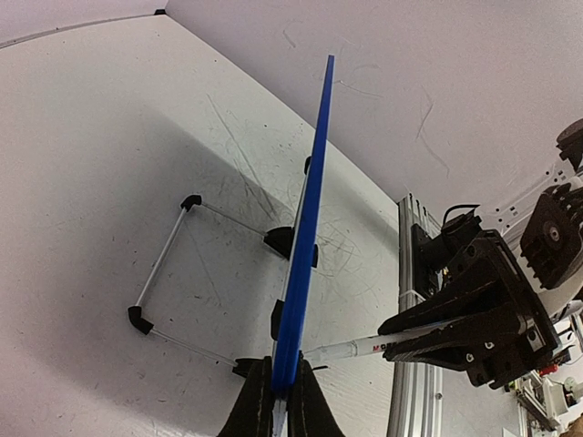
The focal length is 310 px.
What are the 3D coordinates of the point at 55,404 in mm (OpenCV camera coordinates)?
(-159, 134, 145)

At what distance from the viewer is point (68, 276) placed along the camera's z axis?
0.677 feet

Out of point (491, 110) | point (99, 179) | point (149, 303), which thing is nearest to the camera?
point (149, 303)

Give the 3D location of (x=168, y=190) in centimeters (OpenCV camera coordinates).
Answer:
(-12.6, -2.4, 32.2)

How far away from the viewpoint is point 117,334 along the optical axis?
20.7cm

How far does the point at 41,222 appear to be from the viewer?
0.695 ft

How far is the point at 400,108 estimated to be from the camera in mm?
595

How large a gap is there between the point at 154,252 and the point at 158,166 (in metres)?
0.11

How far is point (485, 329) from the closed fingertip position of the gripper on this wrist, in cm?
12.1

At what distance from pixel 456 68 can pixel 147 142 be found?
0.58 meters

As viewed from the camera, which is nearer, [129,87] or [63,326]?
[63,326]

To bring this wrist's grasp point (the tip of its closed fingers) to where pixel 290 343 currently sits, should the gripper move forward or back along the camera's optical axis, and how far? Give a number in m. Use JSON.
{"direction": "back", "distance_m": 0.020}

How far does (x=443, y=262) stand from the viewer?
0.53m

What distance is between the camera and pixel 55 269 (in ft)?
0.66

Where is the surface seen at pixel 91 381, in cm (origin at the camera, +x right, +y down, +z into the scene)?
(-14.0, 12.3, 17.3)

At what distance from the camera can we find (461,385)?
1.428 feet

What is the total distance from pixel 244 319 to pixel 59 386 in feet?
0.59

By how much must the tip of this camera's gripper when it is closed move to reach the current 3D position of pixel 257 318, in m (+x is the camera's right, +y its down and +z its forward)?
(-0.027, 0.054, 0.204)

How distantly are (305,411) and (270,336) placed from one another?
243 mm

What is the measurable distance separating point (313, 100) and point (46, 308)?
61.2 centimetres

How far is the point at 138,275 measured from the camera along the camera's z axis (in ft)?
0.81

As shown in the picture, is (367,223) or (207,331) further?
(367,223)

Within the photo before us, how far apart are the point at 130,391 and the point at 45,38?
484mm

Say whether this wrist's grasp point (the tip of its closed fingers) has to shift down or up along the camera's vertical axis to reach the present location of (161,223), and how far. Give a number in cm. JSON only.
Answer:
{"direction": "up", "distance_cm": 4.1}

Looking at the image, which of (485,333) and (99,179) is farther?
(99,179)

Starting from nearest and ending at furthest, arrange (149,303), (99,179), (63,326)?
1. (63,326)
2. (149,303)
3. (99,179)

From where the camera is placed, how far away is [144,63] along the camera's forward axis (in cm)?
42.8
